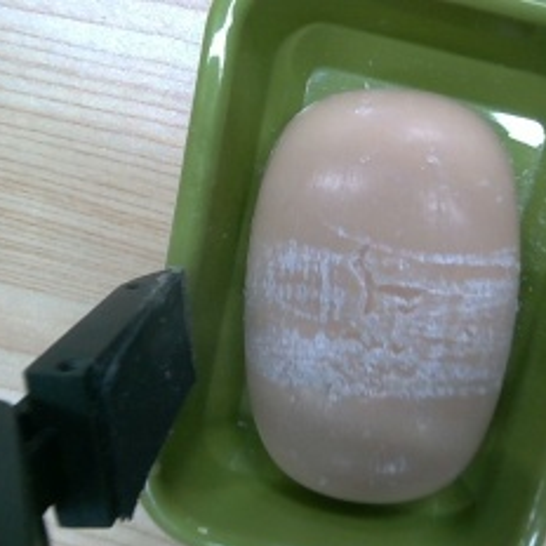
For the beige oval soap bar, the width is 4.4 centimetres.
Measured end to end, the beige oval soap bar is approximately 7.0 centimetres.
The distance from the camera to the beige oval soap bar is 7.9 centimetres.
